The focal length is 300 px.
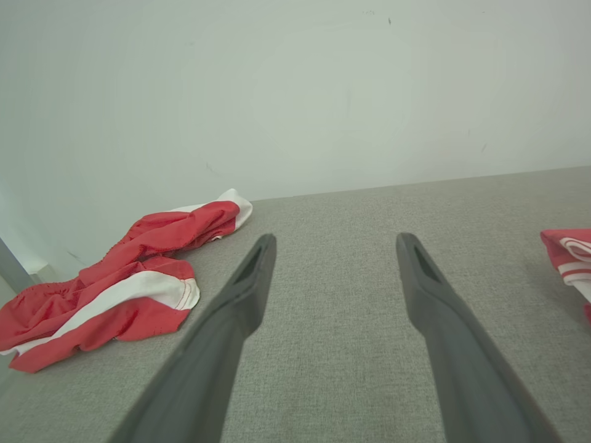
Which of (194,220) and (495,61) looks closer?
(194,220)

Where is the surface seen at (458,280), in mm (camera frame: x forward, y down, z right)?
(248, 53, 144)

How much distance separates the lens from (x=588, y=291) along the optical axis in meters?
0.178

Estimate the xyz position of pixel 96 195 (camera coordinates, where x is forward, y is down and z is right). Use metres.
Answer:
(0.765, -0.060, -0.474)

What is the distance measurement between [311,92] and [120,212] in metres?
0.544

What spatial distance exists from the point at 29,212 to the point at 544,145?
122.3 cm

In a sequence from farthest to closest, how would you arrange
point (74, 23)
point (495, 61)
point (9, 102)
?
point (9, 102), point (74, 23), point (495, 61)

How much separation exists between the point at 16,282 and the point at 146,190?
43.4cm

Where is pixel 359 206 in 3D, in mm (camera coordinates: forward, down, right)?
(414, -21, 89)

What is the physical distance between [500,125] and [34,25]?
933mm

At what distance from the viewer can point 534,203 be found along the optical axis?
1.072 feet

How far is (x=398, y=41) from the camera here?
0.527 m

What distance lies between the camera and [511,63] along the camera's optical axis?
0.508 metres

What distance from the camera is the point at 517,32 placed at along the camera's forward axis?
1.599ft

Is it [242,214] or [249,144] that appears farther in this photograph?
[249,144]

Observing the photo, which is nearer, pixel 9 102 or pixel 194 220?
pixel 194 220

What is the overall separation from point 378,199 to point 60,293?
421 mm

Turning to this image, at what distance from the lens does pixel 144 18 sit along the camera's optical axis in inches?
22.91

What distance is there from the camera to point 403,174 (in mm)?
629

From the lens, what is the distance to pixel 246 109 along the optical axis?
62.3 cm

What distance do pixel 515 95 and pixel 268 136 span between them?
1.616ft

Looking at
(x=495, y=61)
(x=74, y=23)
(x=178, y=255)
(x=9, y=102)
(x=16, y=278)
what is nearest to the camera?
(x=178, y=255)

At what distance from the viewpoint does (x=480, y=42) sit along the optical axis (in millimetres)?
505
